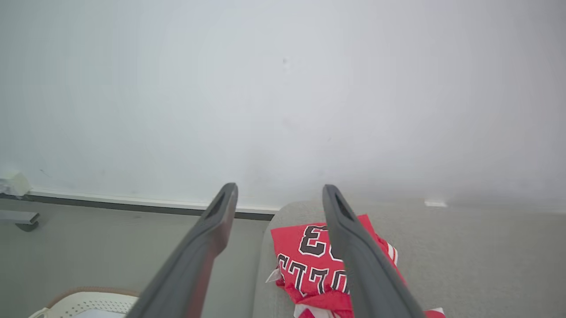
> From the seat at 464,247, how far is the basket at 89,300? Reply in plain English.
Straight-line distance, the seat at 464,247 to the basket at 89,300: 32.9 inches.
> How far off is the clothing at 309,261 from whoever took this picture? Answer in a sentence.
The clothing at 309,261 sits 12.1 inches from the camera.
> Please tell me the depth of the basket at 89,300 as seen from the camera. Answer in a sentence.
Seen from the camera, the basket at 89,300 lies at a depth of 19.9 inches.
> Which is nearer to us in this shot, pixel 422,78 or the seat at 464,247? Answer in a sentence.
In this photo, of pixel 422,78 and the seat at 464,247, the one closer to the camera is the seat at 464,247.
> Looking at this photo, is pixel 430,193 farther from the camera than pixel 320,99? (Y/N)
Y
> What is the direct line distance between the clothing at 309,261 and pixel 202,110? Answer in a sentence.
The real-world distance between the clothing at 309,261 and pixel 202,110 is approximately 19.5 inches.
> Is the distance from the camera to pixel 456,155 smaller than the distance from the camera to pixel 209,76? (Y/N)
N
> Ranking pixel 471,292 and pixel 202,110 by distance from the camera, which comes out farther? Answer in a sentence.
Given pixel 471,292 and pixel 202,110, the farther one from the lens is pixel 202,110.
